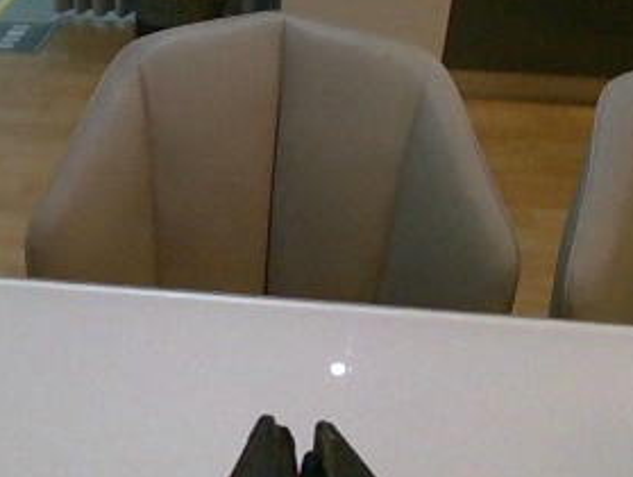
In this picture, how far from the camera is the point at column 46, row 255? around 824 millimeters
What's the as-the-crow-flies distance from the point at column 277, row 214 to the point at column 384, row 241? around 110 millimeters
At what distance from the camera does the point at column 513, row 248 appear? around 851 millimeters
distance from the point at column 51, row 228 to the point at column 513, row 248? around 427 millimeters
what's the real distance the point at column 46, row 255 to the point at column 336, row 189 around 289 millimeters
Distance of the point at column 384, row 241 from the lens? around 908 millimeters
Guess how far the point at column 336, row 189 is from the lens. around 904 millimeters
